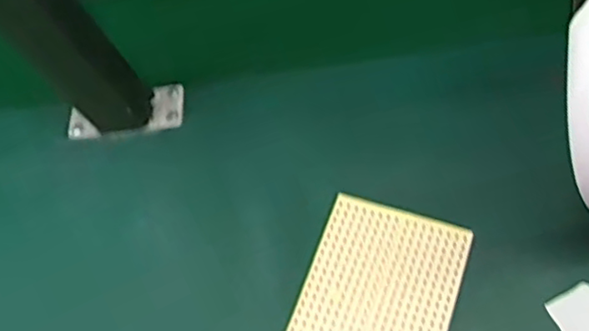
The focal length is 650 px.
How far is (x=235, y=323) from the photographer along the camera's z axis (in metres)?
0.509

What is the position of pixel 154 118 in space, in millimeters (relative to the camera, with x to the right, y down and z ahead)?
(-120, -43, 607)

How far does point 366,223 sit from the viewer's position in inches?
20.72

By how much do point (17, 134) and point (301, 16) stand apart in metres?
0.296

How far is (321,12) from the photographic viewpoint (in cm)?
70.7

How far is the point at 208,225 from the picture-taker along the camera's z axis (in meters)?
0.552

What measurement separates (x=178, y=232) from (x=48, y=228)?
0.362 feet

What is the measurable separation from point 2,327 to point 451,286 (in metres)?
0.337

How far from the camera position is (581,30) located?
1.155 ft

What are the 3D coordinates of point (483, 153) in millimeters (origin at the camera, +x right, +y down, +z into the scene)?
(166, -10, 552)

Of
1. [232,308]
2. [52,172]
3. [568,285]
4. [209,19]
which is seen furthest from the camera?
[209,19]

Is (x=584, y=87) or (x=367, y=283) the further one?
(x=367, y=283)

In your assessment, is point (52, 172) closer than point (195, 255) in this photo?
No

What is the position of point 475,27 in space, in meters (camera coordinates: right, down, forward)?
(0.178, -0.136, 0.612)

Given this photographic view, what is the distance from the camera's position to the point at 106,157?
0.602 metres

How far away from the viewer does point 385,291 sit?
0.503 m

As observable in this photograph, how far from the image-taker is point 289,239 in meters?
0.547

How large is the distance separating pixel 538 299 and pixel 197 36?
472 millimetres

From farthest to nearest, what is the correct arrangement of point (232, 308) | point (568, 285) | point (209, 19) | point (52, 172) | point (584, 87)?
point (209, 19) > point (52, 172) > point (232, 308) > point (568, 285) > point (584, 87)

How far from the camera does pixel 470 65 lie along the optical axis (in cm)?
62.8

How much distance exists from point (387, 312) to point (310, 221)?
0.104m

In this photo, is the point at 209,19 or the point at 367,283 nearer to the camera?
the point at 367,283

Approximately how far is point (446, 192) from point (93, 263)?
28.7 cm
